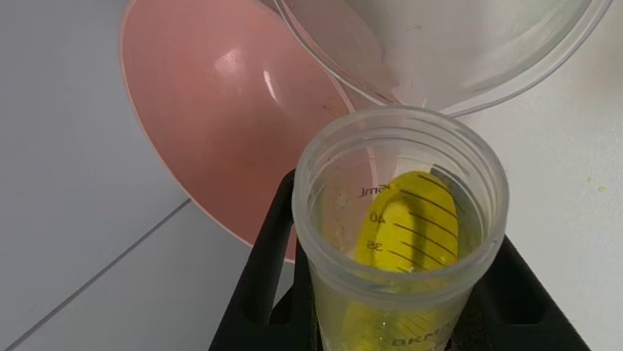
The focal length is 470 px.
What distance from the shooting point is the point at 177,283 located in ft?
1.484

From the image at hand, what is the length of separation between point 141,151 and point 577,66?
294 mm

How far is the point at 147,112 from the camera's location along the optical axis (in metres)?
0.257

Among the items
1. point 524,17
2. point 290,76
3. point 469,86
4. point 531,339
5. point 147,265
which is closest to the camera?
point 531,339

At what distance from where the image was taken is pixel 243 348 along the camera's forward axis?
0.074 metres

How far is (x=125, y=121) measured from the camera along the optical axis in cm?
33.5

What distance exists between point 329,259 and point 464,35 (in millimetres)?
160

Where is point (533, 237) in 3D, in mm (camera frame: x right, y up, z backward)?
(119, -33, -243)

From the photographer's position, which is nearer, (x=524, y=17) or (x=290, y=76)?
(x=524, y=17)

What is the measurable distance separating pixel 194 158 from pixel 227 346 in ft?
0.694

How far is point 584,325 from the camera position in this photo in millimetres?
257

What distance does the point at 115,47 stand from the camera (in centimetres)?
30.7

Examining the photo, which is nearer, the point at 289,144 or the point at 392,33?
the point at 392,33

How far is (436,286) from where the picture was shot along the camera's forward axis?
7.5 centimetres

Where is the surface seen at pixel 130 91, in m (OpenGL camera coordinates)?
(-0.092, 0.043, -0.247)

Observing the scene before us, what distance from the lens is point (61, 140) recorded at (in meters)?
0.297

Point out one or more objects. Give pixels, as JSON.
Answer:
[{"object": "ribbed-rim yellow test tube", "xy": [399, 252]}]

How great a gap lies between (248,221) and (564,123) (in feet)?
0.559
